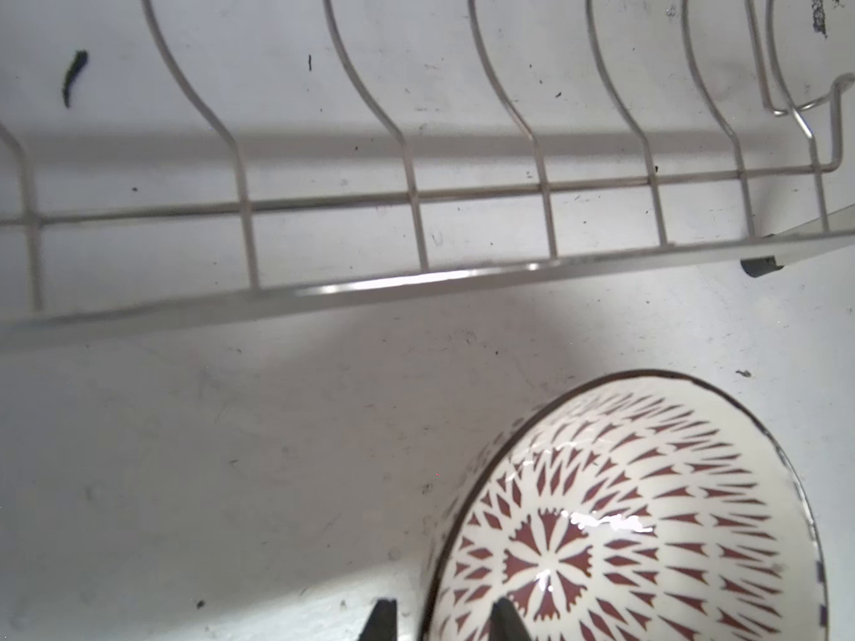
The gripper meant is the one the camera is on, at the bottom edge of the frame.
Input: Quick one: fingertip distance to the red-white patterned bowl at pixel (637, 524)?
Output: ~8.3 cm
